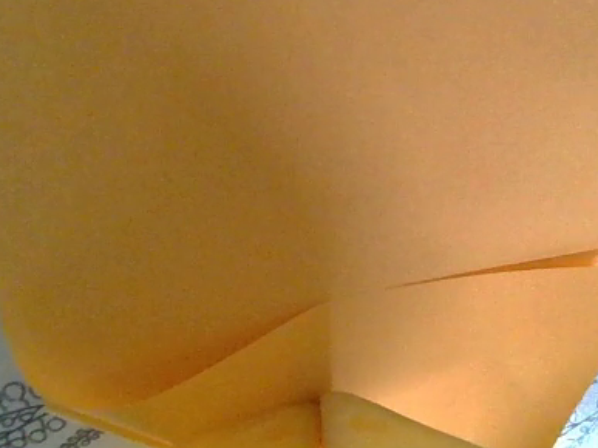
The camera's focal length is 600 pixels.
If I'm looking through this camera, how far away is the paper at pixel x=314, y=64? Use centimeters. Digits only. 6.7
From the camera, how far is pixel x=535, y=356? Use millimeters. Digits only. 118
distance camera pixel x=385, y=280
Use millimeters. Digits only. 88
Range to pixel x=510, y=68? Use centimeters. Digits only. 8.2
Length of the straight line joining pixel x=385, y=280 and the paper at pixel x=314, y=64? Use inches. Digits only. 1.4
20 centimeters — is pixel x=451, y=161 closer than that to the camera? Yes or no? yes
